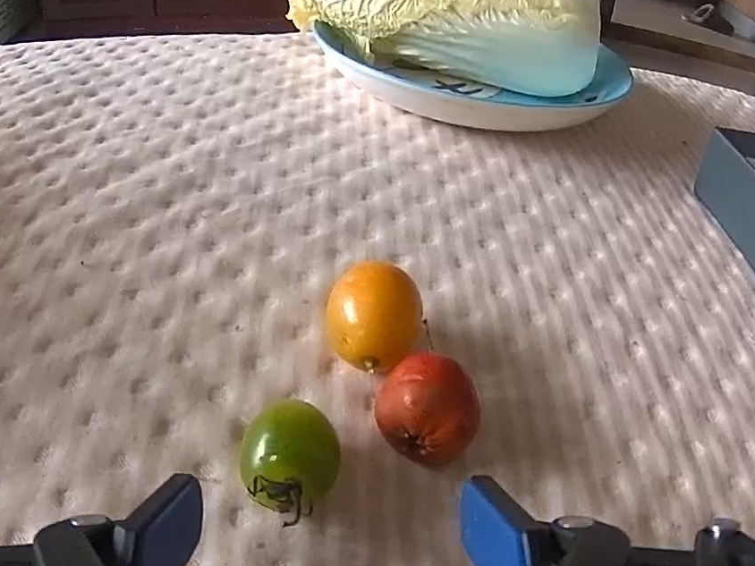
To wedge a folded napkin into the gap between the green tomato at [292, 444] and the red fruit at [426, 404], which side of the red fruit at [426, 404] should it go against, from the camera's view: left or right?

left

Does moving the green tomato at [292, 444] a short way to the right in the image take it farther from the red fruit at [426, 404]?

no

